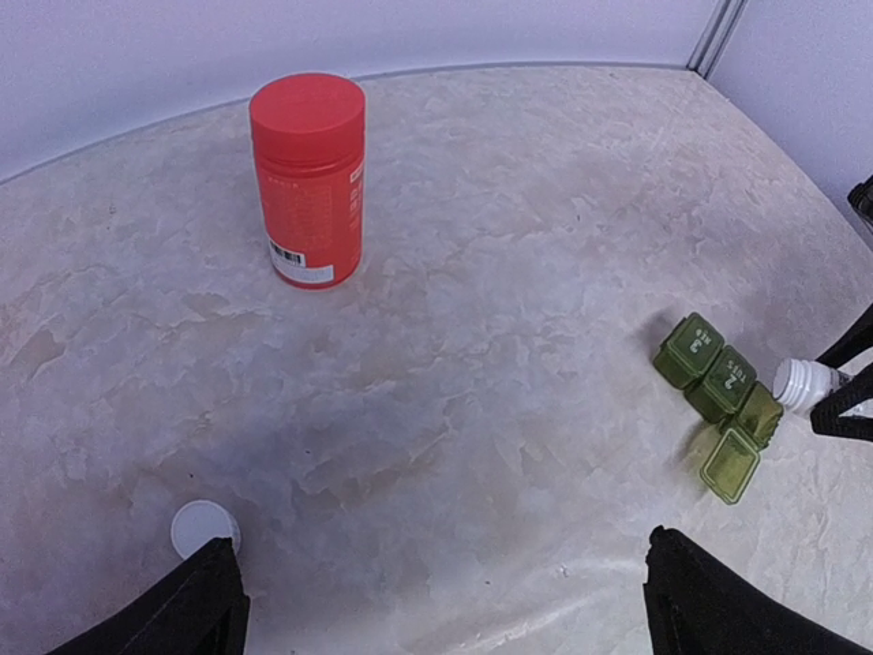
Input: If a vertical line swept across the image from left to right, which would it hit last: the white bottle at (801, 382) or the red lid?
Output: the white bottle
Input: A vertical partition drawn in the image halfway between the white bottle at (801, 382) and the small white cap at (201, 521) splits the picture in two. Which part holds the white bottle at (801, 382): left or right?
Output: right
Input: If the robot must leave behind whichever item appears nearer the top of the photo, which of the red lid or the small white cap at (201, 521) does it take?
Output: the small white cap
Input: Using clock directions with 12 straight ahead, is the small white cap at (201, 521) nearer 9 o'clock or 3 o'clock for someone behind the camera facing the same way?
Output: 9 o'clock
